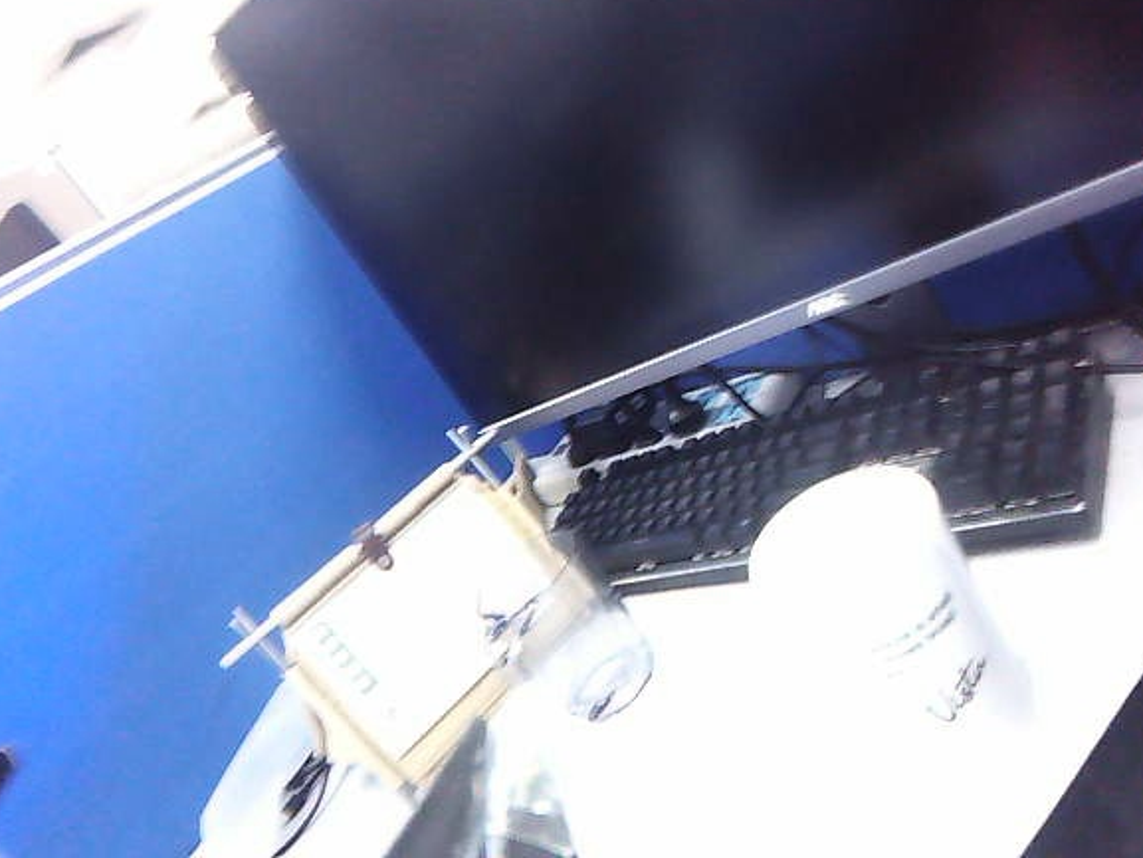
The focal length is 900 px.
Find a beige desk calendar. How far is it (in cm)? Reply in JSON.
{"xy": [415, 631], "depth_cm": 64.9}
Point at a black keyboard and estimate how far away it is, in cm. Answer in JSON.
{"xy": [1003, 423], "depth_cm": 51.9}
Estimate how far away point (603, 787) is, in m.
0.521
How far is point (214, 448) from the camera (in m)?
0.826
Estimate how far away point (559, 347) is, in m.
0.662
